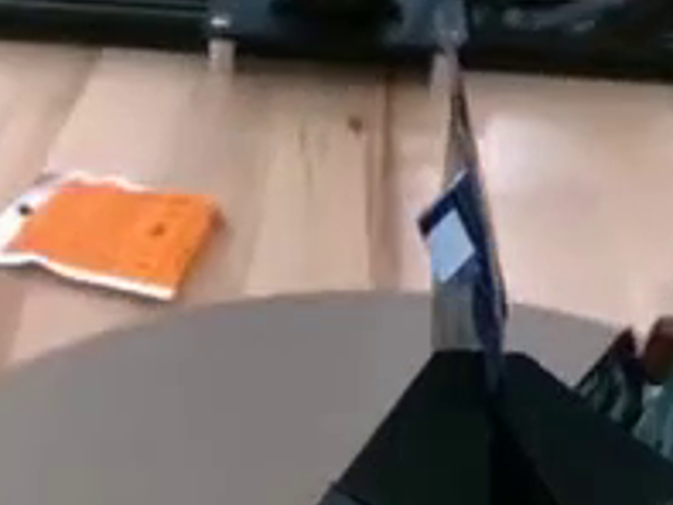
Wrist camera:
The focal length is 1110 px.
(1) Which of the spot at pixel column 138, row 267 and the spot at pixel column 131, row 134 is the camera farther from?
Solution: The spot at pixel column 131, row 134
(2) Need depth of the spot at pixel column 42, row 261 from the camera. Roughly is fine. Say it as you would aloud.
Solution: Sixteen inches
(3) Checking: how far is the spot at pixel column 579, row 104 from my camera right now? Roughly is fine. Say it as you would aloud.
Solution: Twenty-one inches
